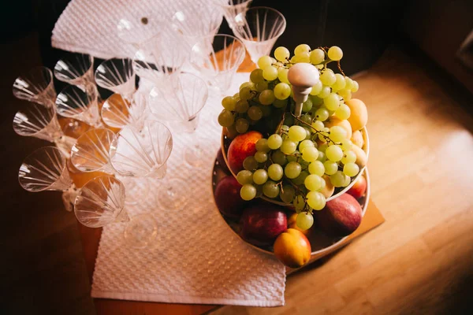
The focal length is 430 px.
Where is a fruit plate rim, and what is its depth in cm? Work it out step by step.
Position in the image: (271, 253)
Opposite edges: (216, 210), (364, 215)
Apparent size = sqrt((364 - 216)^2 + (215 - 210)^2) = 148 px
Physical size: about 24.6 cm
Depth = focal length * physical size / apparent size = 430 * 24.6 / 148 = 71.5 cm
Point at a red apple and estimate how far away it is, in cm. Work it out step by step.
Position in the image: (339, 216)
Opposite edges: (318, 227), (360, 205)
Apparent size = sqrt((360 - 318)^2 + (227 - 205)^2) = 47 px
Physical size: about 7.2 cm
Depth = focal length * physical size / apparent size = 430 * 7.2 / 47 = 65.9 cm
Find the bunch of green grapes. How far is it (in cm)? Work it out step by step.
Position in the image: (294, 135)
Opposite edges: (296, 47), (302, 228)
Apparent size = sqrt((302 - 296)^2 + (228 - 47)^2) = 181 px
Physical size: about 24.8 cm
Depth = focal length * physical size / apparent size = 430 * 24.8 / 181 = 58.9 cm
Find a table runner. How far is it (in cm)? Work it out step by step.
Position in the image: (189, 240)
Opposite edges: (178, 302), (213, 90)
Apparent size = sqrt((213 - 178)^2 + (302 - 90)^2) = 215 px
Physical size: about 35.2 cm
Depth = focal length * physical size / apparent size = 430 * 35.2 / 215 = 70.4 cm
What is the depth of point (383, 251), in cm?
93.2
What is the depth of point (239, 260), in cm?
70.0
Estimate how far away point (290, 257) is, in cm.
64.2
